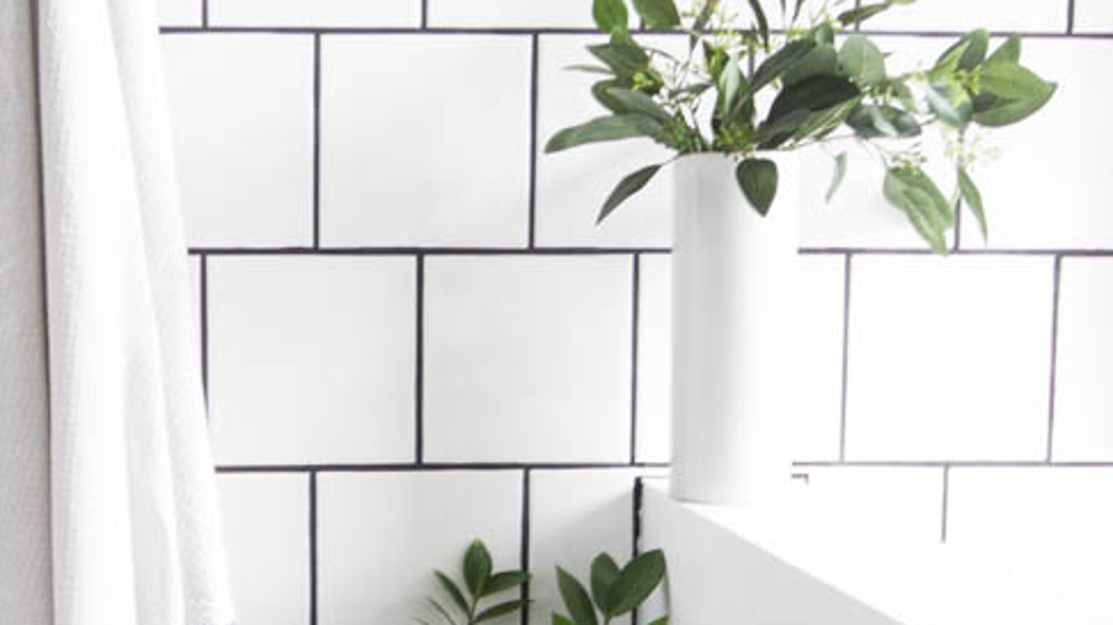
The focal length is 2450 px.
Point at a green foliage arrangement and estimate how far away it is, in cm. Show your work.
Location: (802, 81)
Endpoints: (575, 67), (1036, 111)
Apparent span = √((1036 - 575)² + (111 - 67)²) = 463 px
True span ≈ 29.7 cm
Depth = focal length × true span / apparent span = 2450 × 29.7 / 463 = 157.2 cm
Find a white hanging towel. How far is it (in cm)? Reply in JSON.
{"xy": [37, 557], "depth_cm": 153.6}
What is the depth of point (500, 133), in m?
1.677
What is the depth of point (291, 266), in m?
1.673
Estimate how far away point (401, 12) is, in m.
1.666
